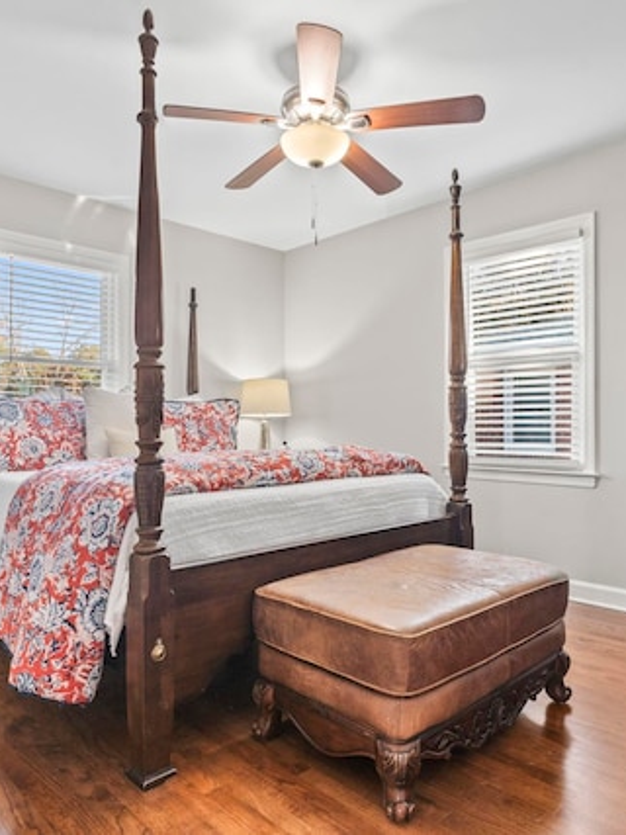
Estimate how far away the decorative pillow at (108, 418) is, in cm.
332.7
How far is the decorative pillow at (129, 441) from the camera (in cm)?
319.7
